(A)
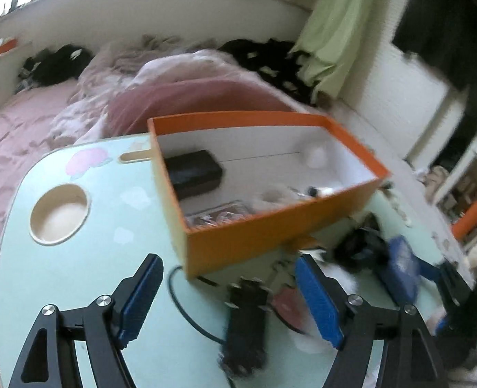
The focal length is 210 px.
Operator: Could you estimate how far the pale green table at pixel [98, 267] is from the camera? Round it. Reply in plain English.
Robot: The camera is 13 cm from the pale green table at pixel [98, 267].
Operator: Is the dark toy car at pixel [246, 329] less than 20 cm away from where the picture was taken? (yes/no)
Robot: yes
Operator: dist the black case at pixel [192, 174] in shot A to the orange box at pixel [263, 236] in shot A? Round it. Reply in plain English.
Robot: Roughly 9 cm.
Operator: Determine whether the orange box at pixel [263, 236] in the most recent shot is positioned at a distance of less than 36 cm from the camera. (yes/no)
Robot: yes
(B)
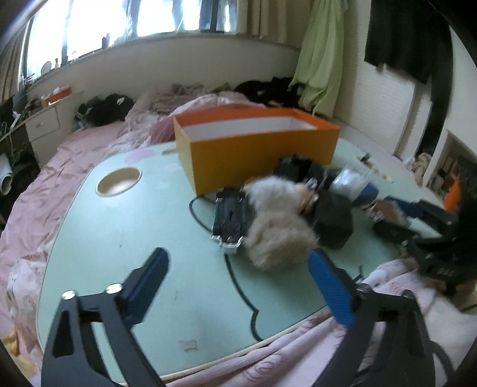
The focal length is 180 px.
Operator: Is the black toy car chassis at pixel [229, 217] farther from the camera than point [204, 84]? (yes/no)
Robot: no
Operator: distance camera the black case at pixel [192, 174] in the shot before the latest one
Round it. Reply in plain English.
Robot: Close to 19 cm.
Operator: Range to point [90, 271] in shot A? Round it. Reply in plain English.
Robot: I'd estimate 13 cm.
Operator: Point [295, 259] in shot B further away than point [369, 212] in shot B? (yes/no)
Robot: no
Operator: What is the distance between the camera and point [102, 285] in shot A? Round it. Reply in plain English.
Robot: It's about 13 cm away.
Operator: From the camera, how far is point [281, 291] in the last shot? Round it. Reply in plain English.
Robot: Around 14 cm.
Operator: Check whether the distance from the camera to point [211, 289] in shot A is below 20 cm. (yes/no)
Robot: yes
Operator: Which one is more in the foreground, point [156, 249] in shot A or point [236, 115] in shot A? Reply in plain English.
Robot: It looks like point [156, 249] in shot A is nearer.
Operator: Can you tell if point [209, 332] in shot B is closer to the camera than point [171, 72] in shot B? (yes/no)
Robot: yes
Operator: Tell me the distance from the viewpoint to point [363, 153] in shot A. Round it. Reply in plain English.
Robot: 23 cm or so.
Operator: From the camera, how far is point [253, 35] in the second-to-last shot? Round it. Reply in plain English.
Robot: The camera is 91 cm from point [253, 35] in the second-to-last shot.
